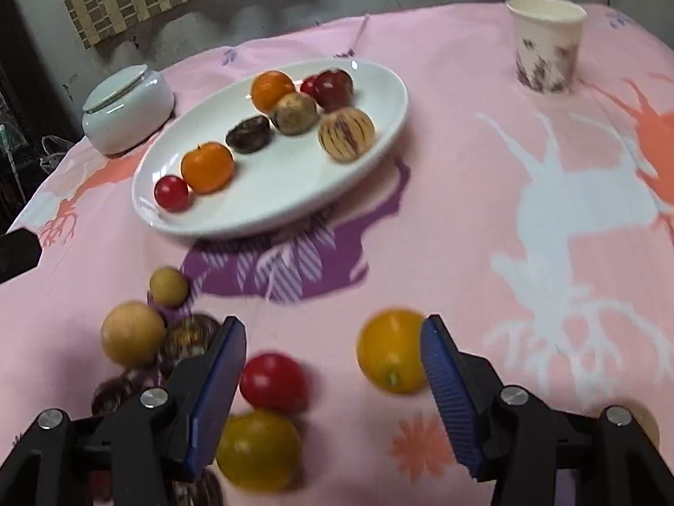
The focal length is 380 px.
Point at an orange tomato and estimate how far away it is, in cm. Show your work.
Location: (206, 167)
Edges: (185, 182), (231, 154)
Size in pixels = √((231 - 185)² + (182 - 154)²) = 54 px
Real size ≈ 4.4 cm
Depth = focal length × real size / size in pixels = 380 × 4.4 / 54 = 31.0 cm
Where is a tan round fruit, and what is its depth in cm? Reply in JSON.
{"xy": [134, 330], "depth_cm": 19.8}
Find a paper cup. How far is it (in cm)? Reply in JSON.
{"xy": [548, 26], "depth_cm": 22.8}
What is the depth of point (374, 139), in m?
0.283
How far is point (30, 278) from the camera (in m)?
0.307
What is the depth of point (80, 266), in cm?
29.6
